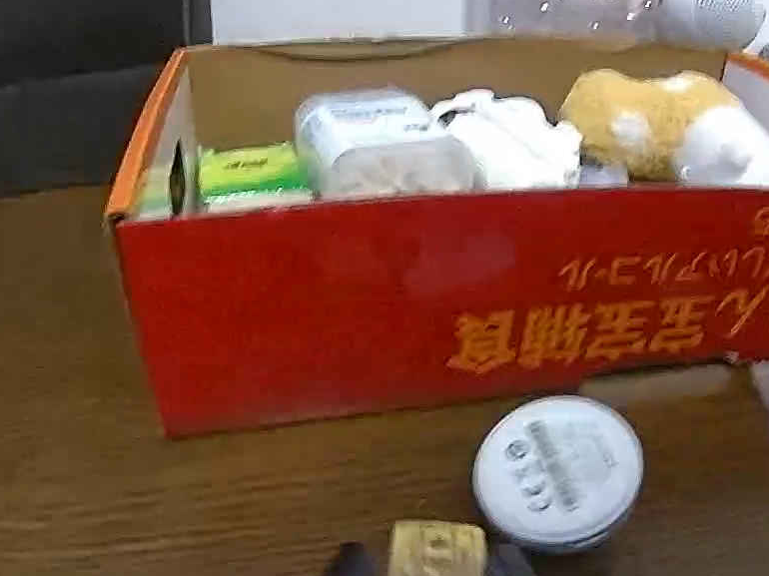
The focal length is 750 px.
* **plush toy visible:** True
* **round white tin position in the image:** (557, 475)
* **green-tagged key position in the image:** No green-tagged key in this image
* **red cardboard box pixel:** (533, 316)
